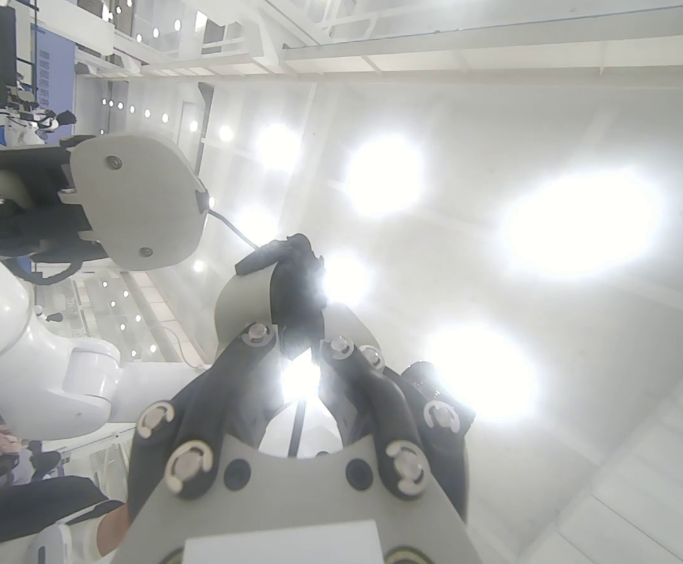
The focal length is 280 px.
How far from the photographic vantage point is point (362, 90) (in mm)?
4292

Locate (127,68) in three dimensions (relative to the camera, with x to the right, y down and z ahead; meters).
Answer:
(-4.761, -4.745, 5.504)

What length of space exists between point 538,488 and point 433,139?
5.083 metres

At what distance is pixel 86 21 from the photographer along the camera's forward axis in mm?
3977

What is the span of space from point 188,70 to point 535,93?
6055 millimetres

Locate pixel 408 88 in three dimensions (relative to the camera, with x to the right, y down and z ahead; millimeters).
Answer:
(908, -2744, 4061)

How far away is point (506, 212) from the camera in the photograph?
3975mm

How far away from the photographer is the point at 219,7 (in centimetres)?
388.4

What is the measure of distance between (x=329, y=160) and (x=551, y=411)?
4835 millimetres

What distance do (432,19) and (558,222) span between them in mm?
2985

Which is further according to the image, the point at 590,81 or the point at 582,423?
the point at 582,423

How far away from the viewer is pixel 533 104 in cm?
364.3

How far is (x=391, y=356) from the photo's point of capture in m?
4.907

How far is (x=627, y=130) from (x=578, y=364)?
109.52 inches

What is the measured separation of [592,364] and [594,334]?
15.69 inches

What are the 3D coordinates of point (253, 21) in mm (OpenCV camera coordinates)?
(-1369, -3997, 4054)

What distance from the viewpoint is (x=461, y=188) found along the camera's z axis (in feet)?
13.261

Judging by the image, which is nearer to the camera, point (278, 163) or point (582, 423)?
point (582, 423)

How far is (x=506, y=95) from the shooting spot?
370.3cm

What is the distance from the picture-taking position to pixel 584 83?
3484 mm
